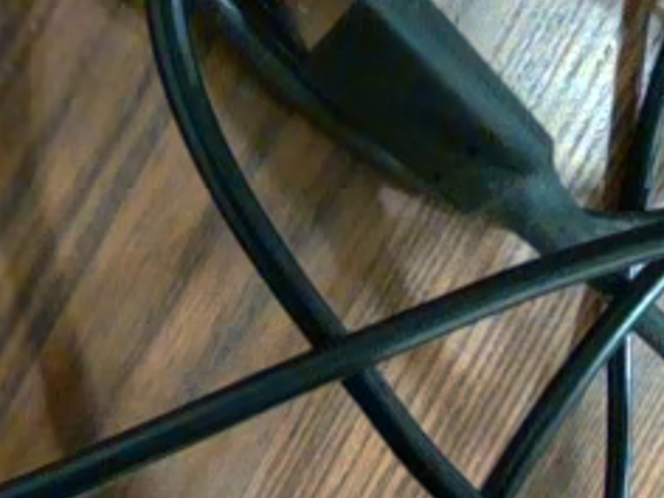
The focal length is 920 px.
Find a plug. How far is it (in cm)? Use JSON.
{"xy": [412, 91], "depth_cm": 9.7}
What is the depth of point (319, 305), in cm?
10.1
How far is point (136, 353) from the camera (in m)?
0.101
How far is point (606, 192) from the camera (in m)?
0.125
